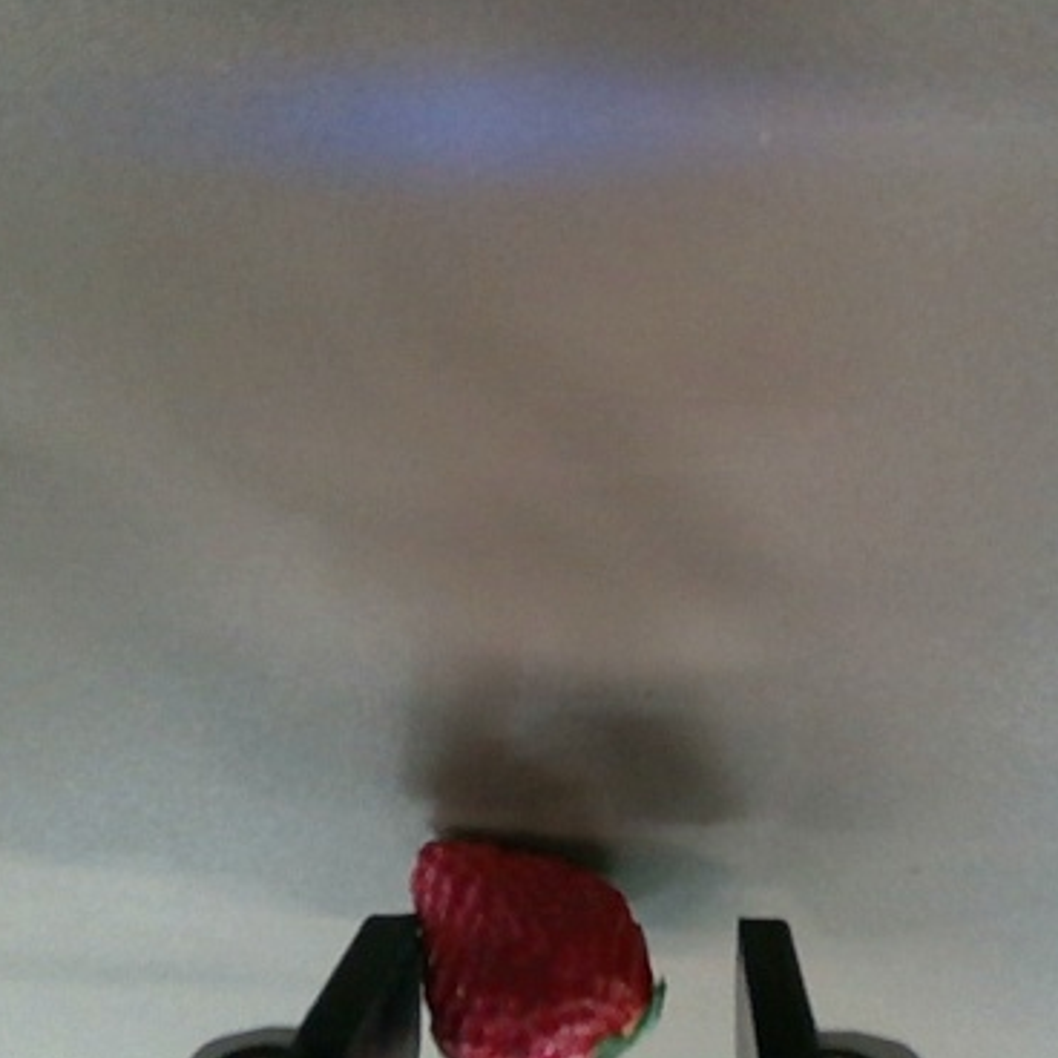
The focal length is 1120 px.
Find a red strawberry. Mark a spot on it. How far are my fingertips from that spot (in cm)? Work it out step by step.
Where the fingertips would meet: pixel (586, 978), depth ≈ 16.4 cm
Red strawberry: pixel (541, 987), depth ≈ 14.6 cm
Forward = object depth - fingertip depth = 14.6 - 16.4 = -1.8 cm
Right of the fingertips ≈ -0.5 cm
Down from the fingertips ≈ -0.5 cm
Total distance = √(forward² + right² + down²) = √((-1.8)² + (-0.5)² + (-0.5)²) = 1.9 cm
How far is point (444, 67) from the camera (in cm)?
8.7
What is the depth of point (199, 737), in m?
0.146
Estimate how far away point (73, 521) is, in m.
0.121
